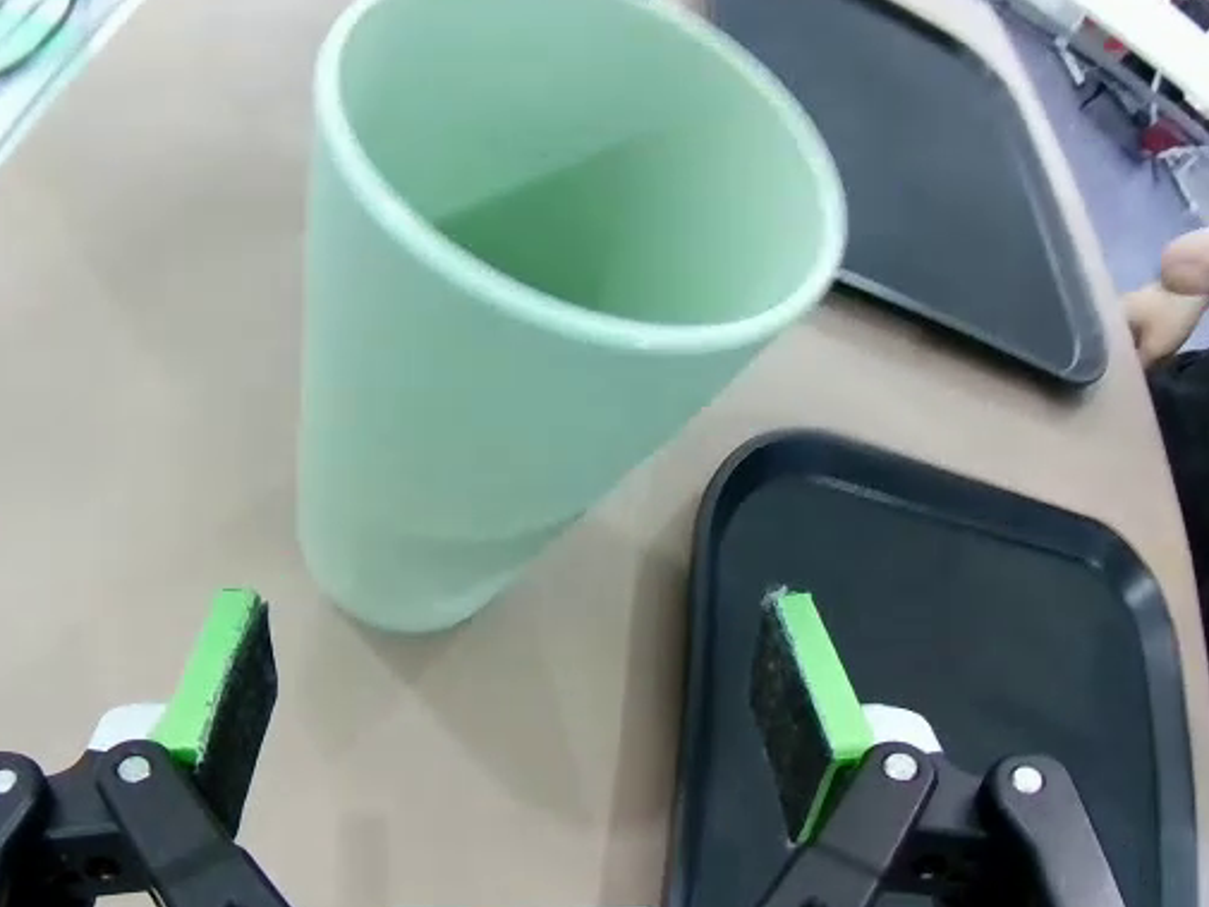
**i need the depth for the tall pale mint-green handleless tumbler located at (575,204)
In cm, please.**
18.9 cm

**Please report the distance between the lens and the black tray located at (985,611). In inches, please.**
11.8 in

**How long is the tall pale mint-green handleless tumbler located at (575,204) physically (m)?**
0.111 m

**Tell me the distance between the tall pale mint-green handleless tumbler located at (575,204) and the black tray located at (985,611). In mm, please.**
246 mm

